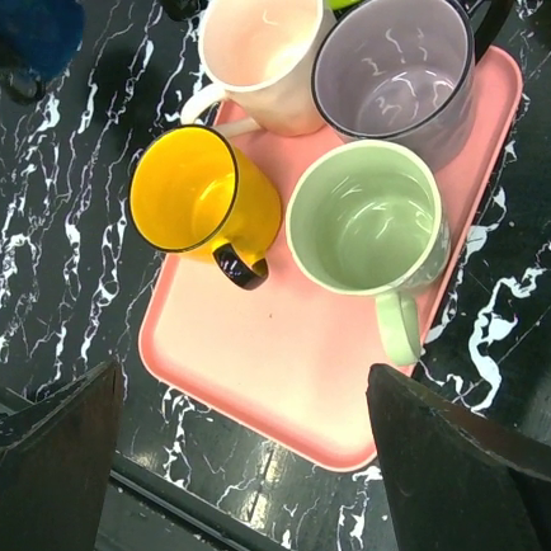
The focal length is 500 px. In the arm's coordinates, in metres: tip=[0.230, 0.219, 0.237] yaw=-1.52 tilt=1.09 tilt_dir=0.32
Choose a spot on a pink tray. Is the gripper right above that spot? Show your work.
Pink tray: pixel (277, 356)
Where the gripper would land: (396, 380)
Error right in the picture: about -0.088 m
Error up in the picture: about 0.020 m
Picture right, in the arm's axes = (cos(yaw), sin(yaw)) = (cos(-1.52), sin(-1.52)) = (0.051, -0.999)
Picture up, in the arm's axes = (-sin(yaw), cos(yaw)) = (0.999, 0.051)
Move = error right * picture right + error up * picture up = -0.088 * (0.051, -0.999) + 0.020 * (0.999, 0.051) = (0.015, 0.089) m
New position = tip + move = (0.230, 0.219) + (0.015, 0.089) = (0.245, 0.308) m
Length of the move = sqrt(0.015^2 + 0.089^2) = 0.090 m
Lined up (within 0.02 m)? 0.090 >= 0.02, so no
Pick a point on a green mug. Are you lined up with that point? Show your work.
Green mug: pixel (365, 225)
Where the gripper would land: (396, 380)
Error right in the picture: about -0.014 m
Error up in the picture: about 0.111 m
Picture right, in the arm's axes = (cos(yaw), sin(yaw)) = (cos(-1.52), sin(-1.52)) = (0.051, -0.999)
Picture up, in the arm's axes = (-sin(yaw), cos(yaw)) = (0.999, 0.051)
Move = error right * picture right + error up * picture up = -0.014 * (0.051, -0.999) + 0.111 * (0.999, 0.051) = (0.110, 0.020) m
New position = tip + move = (0.230, 0.219) + (0.110, 0.020) = (0.340, 0.239) m
Length of the move = sqrt(0.110^2 + 0.020^2) = 0.112 m
Lined up (within 0.02 m)? 0.112 >= 0.02, so no
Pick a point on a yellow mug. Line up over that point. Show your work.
Yellow mug: pixel (203, 203)
Where the gripper would land: (396, 380)
Error right in the picture: about -0.145 m
Error up in the picture: about 0.148 m
Picture right, in the arm's axes = (cos(yaw), sin(yaw)) = (cos(-1.52), sin(-1.52)) = (0.051, -0.999)
Picture up, in the arm's axes = (-sin(yaw), cos(yaw)) = (0.999, 0.051)
Move = error right * picture right + error up * picture up = -0.145 * (0.051, -0.999) + 0.148 * (0.999, 0.051) = (0.140, 0.152) m
New position = tip + move = (0.230, 0.219) + (0.140, 0.152) = (0.370, 0.371) m
Length of the move = sqrt(0.140^2 + 0.152^2) = 0.207 m
Lined up before the move (within 0.02 m)? 0.207 >= 0.02, so no
